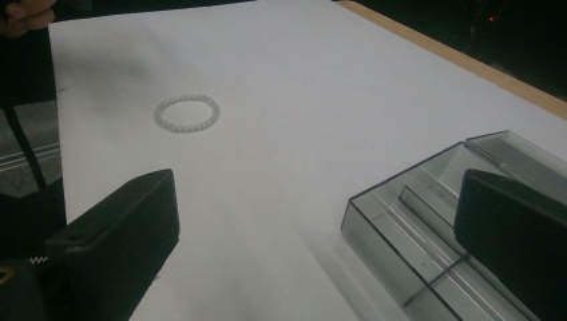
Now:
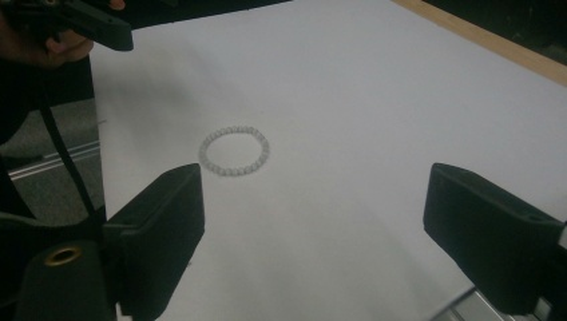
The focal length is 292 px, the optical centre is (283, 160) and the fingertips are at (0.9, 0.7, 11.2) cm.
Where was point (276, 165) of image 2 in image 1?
[225, 125]
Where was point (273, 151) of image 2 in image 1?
[223, 114]
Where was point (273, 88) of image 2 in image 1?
[227, 67]
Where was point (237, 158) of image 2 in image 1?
[189, 118]
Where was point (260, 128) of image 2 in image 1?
[212, 96]
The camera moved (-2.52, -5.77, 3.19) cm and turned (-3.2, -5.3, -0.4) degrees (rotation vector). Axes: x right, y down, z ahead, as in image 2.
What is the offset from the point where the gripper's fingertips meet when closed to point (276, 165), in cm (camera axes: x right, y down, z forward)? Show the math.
Same point in image 1: (225, 125)
Lens distortion: small
Without the rotation = (225, 125) rotated by (3.2, 5.3, 0.4) degrees = (253, 109)
Shift in y = 109 - 165 = -56 px
Pixels from centre = 109 - 160 = -51 px
Depth = (focal length × move down - pixels from centre × move ahead) / shift = (292 × (-5.77) - (-51) × 3.19) / (-56) = (-1684.84 - (-162.69)) / (-56) = -1522.15 / (-56) = 27.2 cm
Right of the camera = (x - centre x) × depth / focal length = (276 - 283) × 27.2 / 292 = -0.7 cm
Down from the camera = (y - centre y) × depth / focal length = (165 - 160) × 27.2 / 292 = 0.5 cm
Offset = (right, down, depth) - fingertips = (-0.7, 0.5, 27.2) - (0.9, 0.7, 11.2) = (-1.6, -0.2, 16.0) cm
Between the fingers? no
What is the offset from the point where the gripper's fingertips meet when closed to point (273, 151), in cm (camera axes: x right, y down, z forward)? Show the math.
Same point in image 1: (223, 114)
Lens distortion: small
Without the rotation = (223, 114) rotated by (3.2, 5.3, 0.4) degrees = (251, 98)
Shift in y = 98 - 151 = -53 px
Pixels from centre = 98 - 160 = -62 px
Depth = (focal length × move down - pixels from centre × move ahead) / shift = (292 × (-5.77) - (-62) × 3.19) / (-53) = (-1684.84 - (-197.78)) / (-53) = -1487.06 / (-53) = 28.1 cm
Right of the camera = (x - centre x) × depth / focal length = (273 - 283) × 28.1 / 292 = -1.0 cm
Down from the camera = (y - centre y) × depth / focal length = (151 - 160) × 28.1 / 292 = -0.9 cm
Offset = (right, down, depth) - fingertips = (-1.0, -0.9, 28.1) - (0.9, 0.7, 11.2) = (-1.9, -1.6, 16.9) cm
Between the fingers? no
